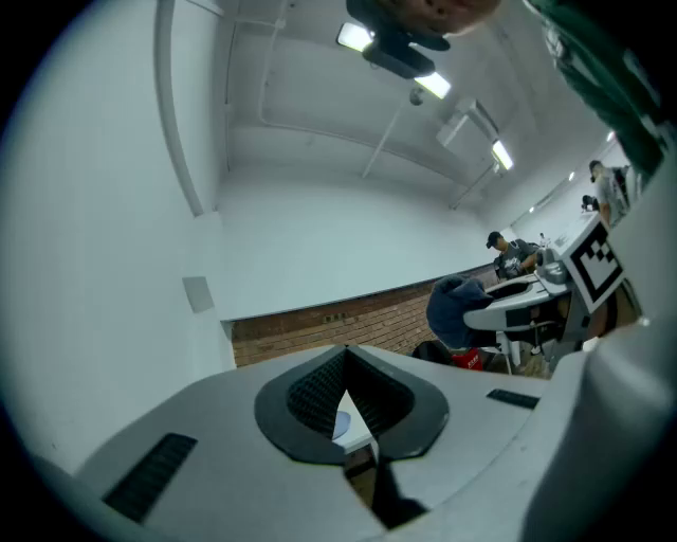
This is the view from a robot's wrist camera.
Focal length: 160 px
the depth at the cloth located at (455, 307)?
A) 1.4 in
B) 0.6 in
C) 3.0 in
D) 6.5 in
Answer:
D)
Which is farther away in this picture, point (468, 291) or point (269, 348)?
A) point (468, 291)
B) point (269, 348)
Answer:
B)
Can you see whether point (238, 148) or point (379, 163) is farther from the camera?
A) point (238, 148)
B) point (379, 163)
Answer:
B)
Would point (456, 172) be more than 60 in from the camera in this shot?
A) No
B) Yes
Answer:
B)
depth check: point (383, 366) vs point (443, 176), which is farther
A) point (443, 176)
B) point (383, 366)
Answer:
A)
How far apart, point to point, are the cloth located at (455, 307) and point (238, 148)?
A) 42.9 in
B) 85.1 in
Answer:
B)
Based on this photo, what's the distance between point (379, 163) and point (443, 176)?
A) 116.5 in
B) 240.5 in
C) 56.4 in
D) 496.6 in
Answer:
C)
